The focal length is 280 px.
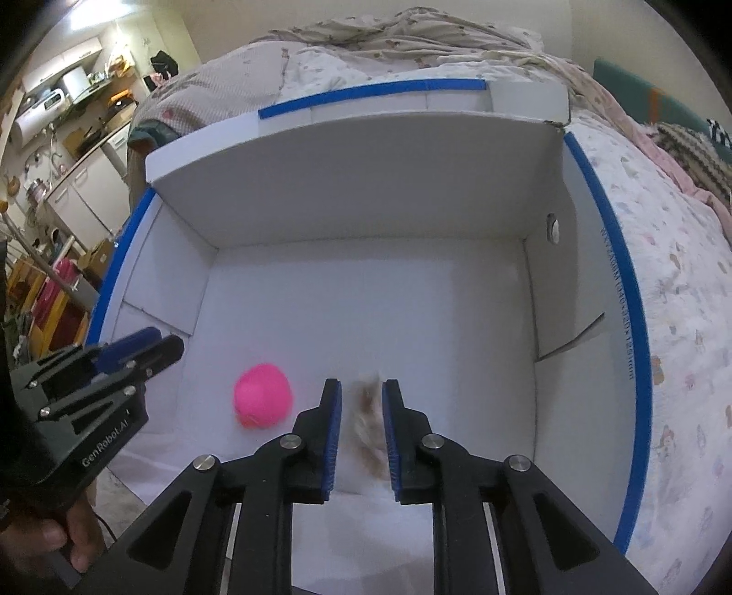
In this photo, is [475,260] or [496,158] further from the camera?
[475,260]

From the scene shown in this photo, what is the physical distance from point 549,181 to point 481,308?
109mm

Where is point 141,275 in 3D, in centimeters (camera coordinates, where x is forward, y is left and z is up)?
(18.7, 19.5, 3.7)

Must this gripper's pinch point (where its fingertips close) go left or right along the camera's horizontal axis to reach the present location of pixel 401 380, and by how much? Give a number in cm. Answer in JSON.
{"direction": "right", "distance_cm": 2.6}

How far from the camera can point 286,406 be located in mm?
204

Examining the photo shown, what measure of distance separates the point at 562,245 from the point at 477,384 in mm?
112

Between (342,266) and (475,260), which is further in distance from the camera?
(342,266)

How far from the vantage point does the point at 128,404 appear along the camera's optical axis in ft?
0.28

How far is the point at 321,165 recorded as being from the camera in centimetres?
17.2

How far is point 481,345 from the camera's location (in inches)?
7.60

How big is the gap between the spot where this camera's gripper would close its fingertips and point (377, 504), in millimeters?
101

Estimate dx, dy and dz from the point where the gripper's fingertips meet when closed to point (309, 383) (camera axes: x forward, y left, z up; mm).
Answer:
(82, 43, -14)

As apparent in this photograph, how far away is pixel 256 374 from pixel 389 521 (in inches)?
5.87

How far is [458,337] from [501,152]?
0.436 ft

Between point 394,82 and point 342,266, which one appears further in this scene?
point 394,82

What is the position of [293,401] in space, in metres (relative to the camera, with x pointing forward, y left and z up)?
(0.209, 0.055, -0.065)

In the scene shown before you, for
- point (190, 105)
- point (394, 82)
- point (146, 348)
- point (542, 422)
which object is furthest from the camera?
point (190, 105)

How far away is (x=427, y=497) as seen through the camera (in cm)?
6.1

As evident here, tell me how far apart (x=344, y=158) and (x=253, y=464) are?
0.581 feet

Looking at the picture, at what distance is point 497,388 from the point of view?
0.590 feet

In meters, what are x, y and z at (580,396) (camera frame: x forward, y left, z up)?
(0.112, -0.115, -0.041)

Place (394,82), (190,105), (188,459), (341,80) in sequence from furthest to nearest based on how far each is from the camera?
(341,80) > (190,105) > (394,82) > (188,459)

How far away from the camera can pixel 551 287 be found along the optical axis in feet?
0.54

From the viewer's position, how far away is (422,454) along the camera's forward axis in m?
0.07

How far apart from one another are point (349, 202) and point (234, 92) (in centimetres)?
53.5

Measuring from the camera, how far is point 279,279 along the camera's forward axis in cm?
25.3

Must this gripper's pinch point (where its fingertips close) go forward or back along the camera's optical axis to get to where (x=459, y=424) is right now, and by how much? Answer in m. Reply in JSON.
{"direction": "forward", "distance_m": 0.048}
